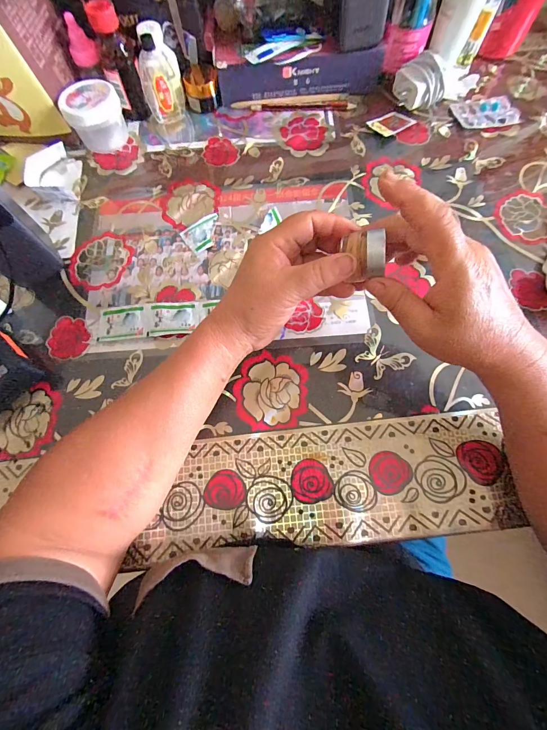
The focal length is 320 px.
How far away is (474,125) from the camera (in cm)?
40.8

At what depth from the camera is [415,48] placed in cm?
39.9

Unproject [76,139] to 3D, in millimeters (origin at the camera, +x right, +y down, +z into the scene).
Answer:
(-258, -295, 416)

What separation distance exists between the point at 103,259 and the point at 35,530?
0.28m

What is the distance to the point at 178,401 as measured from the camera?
23.5 centimetres

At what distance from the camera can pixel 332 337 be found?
32.6 centimetres

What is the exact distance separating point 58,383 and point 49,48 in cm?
38.2

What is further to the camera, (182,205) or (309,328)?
(182,205)

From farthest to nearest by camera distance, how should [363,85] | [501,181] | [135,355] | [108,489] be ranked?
[363,85] → [501,181] → [135,355] → [108,489]

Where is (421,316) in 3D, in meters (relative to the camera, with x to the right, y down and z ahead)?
(0.100, -0.032, 0.214)

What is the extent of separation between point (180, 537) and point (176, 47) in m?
0.56

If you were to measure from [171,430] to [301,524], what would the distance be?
138 millimetres

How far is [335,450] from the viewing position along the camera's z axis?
291 millimetres

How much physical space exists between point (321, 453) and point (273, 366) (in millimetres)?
95

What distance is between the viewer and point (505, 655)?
0.23 m

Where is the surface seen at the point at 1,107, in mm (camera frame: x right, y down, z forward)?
(-314, -297, 366)

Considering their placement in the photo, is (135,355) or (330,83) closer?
(135,355)

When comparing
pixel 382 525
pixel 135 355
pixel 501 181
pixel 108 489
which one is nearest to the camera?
pixel 108 489

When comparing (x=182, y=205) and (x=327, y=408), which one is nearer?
(x=327, y=408)

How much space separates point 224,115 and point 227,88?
29 millimetres

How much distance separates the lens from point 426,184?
1.266 feet

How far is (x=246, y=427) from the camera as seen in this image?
30.0 centimetres

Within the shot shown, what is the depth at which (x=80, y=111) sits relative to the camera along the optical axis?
0.36 meters
